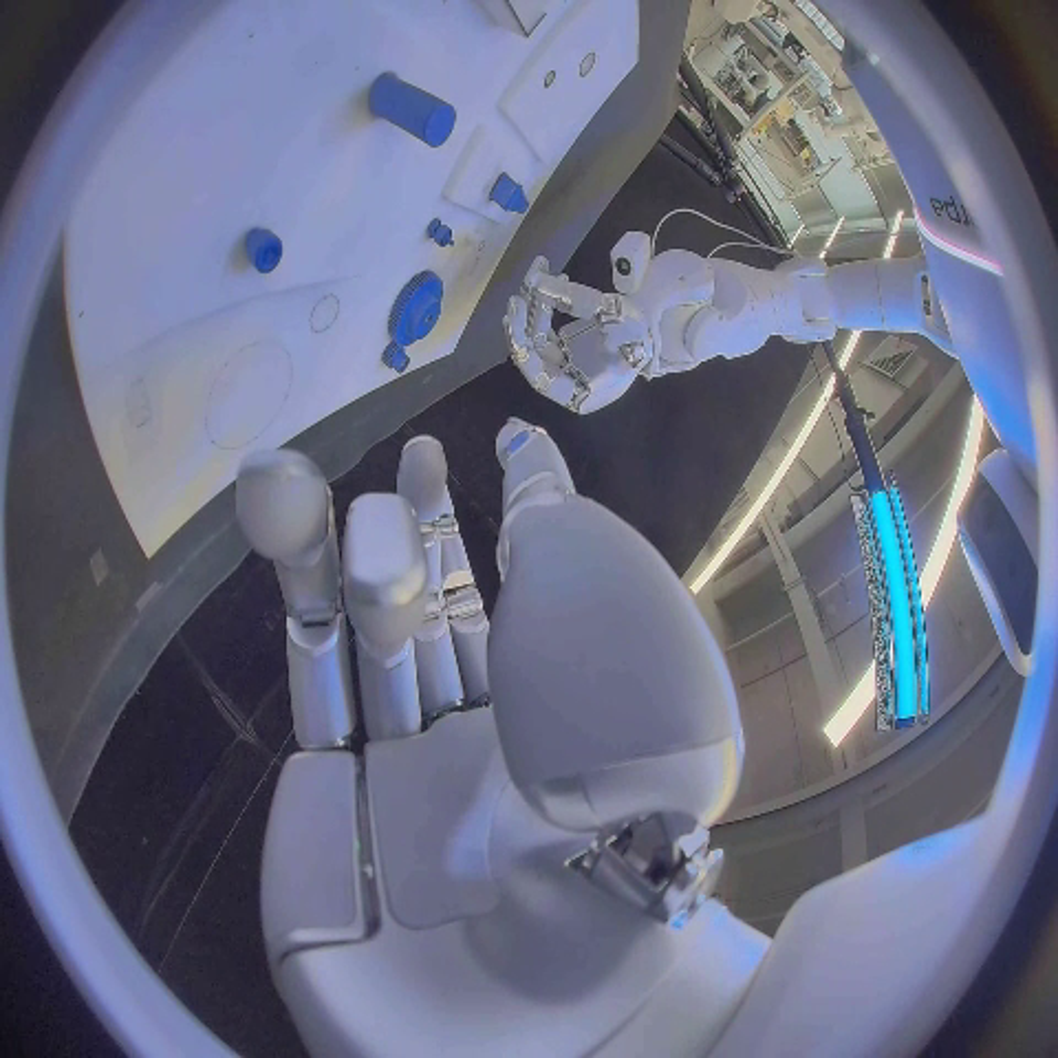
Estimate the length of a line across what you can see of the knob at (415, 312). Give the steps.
True span ≈ 6.0 cm
Edges: (399, 345), (434, 274)
Span in the image = √((434 - 399)² + (345 - 274)²) = 79 px
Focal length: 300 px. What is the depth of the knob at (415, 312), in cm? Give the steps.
Depth = focal length × true span / span in the image = 300 × 6.0 / 79 = 22.8 cm
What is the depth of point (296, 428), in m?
0.20
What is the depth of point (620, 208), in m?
0.51
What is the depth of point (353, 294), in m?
0.16
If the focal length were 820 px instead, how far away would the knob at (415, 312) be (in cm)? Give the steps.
Depth = focal length × true span / span in the image = 820 × 6.0 / 79 = 62.3 cm
